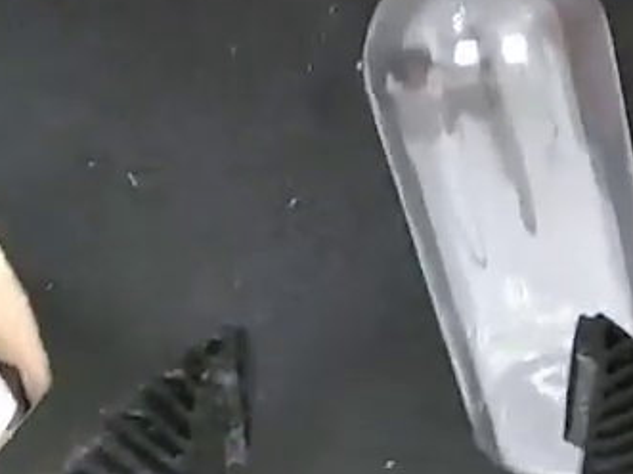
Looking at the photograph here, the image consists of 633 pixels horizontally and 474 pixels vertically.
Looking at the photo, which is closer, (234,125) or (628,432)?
(628,432)

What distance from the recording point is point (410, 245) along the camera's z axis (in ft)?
0.622

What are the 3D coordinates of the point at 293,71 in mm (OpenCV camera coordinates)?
(-5, -33, 173)

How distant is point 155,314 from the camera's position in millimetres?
202

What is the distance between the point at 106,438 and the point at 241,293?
0.094 metres

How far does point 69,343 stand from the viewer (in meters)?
0.207

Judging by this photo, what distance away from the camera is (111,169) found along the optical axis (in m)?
0.186

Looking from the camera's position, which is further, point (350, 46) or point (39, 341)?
point (39, 341)

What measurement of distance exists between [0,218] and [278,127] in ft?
0.217

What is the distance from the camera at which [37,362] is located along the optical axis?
0.211 meters

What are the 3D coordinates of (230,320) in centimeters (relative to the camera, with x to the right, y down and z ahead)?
(-2.0, 1.9, 20.1)

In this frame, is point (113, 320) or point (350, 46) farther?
point (113, 320)

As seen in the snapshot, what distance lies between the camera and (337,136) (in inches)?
7.05

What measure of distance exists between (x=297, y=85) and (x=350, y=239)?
0.036 metres

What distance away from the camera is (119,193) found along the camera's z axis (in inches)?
7.42

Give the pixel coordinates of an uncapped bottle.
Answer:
(517,237)

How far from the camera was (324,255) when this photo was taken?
19.2cm

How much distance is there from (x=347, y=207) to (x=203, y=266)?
0.117 ft
